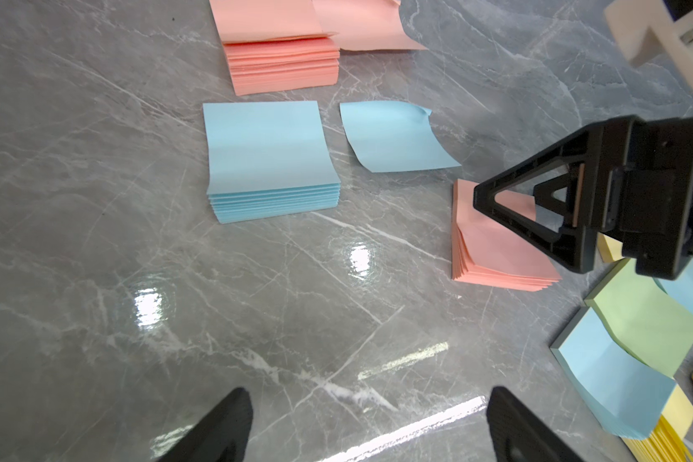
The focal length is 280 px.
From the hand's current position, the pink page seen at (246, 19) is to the left.
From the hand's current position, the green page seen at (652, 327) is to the right.
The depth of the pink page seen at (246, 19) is 20.6 cm.
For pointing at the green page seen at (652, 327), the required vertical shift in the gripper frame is down.
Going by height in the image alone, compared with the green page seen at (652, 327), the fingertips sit lower.
